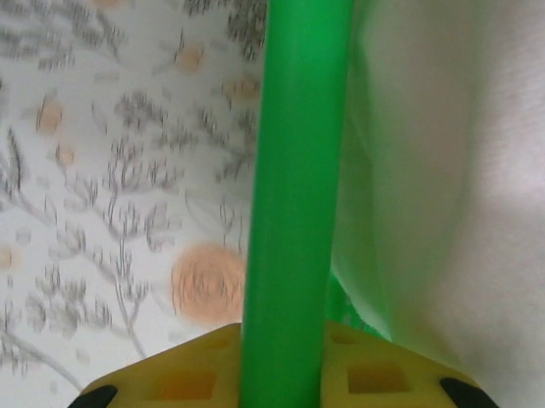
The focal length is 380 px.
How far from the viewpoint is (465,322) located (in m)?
0.074

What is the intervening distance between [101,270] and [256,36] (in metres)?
0.129

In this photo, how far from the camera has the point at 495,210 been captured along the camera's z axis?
69 mm

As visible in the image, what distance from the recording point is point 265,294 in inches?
2.49

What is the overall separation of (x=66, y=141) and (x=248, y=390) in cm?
15.3

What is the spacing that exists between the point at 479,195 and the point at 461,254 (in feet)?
0.039

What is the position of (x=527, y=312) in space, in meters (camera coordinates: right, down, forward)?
(0.047, 0.020, 0.070)

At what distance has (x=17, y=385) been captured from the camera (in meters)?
0.175

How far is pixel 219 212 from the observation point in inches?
6.94

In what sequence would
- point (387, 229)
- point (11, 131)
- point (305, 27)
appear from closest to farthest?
1. point (305, 27)
2. point (387, 229)
3. point (11, 131)

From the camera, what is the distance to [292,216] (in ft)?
0.204

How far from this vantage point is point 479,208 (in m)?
0.070

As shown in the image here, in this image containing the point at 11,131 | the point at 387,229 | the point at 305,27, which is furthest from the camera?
the point at 11,131

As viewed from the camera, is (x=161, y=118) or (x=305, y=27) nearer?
(x=305, y=27)

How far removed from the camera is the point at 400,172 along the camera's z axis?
83 mm

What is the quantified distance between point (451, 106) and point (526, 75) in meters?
0.014

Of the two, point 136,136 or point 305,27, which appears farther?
point 136,136

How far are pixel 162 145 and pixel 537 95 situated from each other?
5.77 inches

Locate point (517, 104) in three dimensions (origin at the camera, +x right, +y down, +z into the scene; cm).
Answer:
(4.1, -1.7, 6.4)

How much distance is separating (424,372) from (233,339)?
3.7cm

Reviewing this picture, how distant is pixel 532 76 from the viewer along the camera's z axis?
62mm

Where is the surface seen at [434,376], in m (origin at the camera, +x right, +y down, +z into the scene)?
(0.027, 0.029, 0.065)

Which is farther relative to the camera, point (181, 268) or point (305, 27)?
point (181, 268)
